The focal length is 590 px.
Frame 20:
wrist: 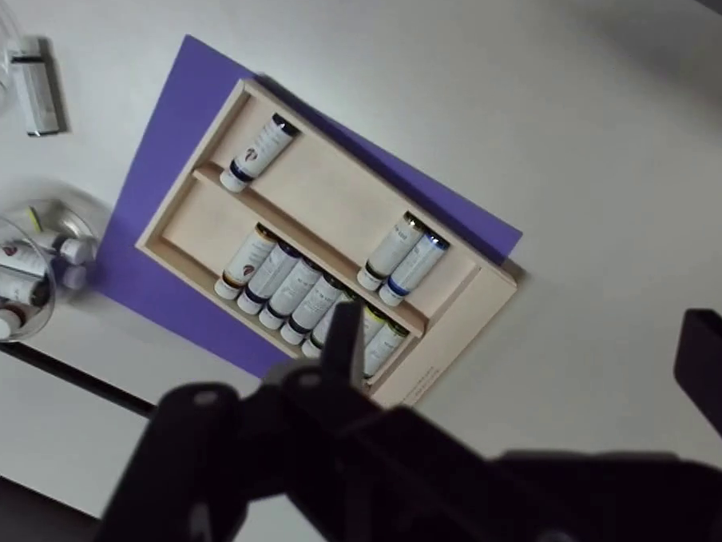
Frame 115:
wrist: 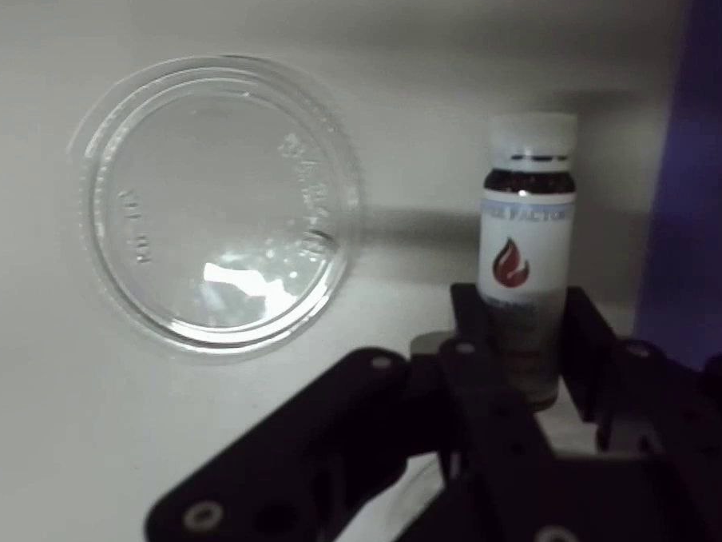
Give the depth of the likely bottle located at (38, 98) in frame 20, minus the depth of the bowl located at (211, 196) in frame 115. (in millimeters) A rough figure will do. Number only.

254

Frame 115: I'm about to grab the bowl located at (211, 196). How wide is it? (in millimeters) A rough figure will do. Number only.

119

